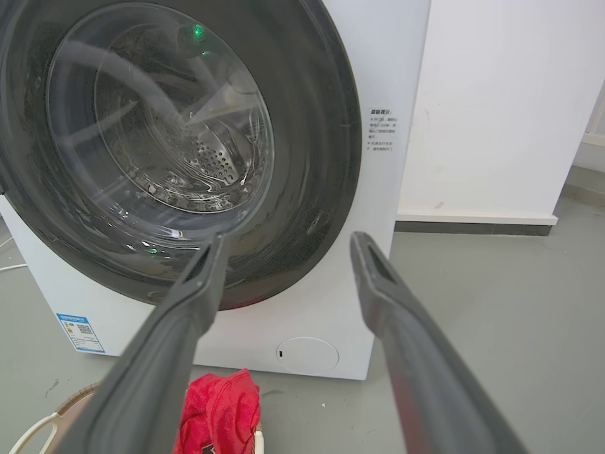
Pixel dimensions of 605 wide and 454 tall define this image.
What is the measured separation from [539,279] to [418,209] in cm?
37.9

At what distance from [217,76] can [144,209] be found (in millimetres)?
232

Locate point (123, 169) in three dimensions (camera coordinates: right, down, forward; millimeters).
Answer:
(-270, -87, 450)

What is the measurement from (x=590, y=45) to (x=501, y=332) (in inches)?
29.55

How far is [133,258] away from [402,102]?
1.386 ft

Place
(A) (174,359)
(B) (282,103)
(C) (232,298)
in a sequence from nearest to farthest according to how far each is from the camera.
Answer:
(A) (174,359), (B) (282,103), (C) (232,298)

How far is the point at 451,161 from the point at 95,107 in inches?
36.30

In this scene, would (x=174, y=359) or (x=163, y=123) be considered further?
(x=163, y=123)

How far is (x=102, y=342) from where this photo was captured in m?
0.613

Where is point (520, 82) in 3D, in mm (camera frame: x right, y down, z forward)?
(579, -383, 840)

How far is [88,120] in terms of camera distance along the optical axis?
0.404 metres

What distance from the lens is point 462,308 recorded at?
78.8cm

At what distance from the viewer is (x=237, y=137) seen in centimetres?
42.3

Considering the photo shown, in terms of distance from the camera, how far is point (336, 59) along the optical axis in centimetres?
28.3

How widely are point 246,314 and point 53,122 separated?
400 millimetres

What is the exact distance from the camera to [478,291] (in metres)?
0.840

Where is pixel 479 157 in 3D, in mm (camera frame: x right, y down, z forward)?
(527, -207, 954)

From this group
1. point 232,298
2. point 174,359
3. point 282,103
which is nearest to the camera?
point 174,359

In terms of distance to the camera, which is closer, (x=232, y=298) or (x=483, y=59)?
(x=232, y=298)

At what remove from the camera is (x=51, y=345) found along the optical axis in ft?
2.281

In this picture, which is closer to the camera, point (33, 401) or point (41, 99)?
point (41, 99)

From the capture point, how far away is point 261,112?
36.0cm

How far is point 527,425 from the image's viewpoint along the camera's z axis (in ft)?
1.790
